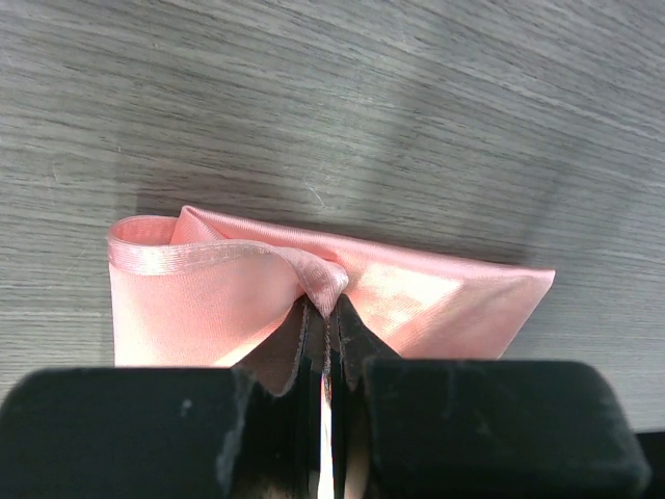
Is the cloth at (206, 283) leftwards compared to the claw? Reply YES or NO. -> YES
